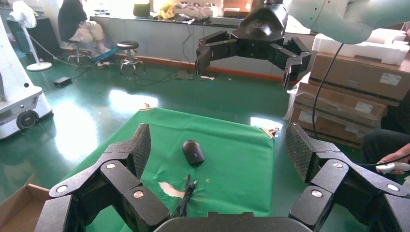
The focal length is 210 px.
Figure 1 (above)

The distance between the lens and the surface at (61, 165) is 1.8 m.
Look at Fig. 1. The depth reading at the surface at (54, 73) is 3.4 m.
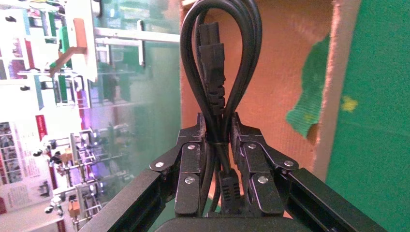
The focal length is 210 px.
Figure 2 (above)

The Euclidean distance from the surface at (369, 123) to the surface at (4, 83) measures 4.4 m.
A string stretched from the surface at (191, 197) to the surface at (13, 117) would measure 4.5 m.
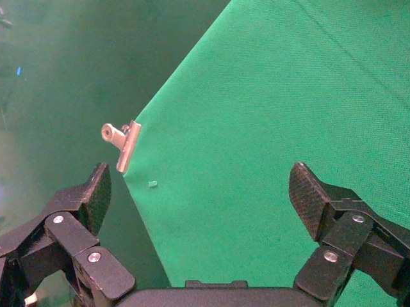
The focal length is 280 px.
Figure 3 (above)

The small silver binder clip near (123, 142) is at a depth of 0.4 m.
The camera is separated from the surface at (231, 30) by 0.3 m.
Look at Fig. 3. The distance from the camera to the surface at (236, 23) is 0.3 m.
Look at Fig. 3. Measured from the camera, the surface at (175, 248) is 0.3 m away.
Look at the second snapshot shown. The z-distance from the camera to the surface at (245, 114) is 0.3 m.
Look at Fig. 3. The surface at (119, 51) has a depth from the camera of 0.4 m.
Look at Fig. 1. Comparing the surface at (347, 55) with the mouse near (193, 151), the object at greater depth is the surface at (347, 55).
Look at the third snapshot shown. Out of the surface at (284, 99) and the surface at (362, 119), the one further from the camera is the surface at (284, 99).
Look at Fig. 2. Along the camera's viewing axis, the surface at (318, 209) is 0.1 m out.
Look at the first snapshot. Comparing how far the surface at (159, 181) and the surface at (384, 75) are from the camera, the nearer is the surface at (159, 181).
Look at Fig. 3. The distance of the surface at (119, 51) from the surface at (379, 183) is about 0.4 m.
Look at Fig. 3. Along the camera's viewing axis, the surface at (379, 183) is 0.2 m out.
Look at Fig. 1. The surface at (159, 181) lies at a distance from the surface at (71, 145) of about 1.8 m.
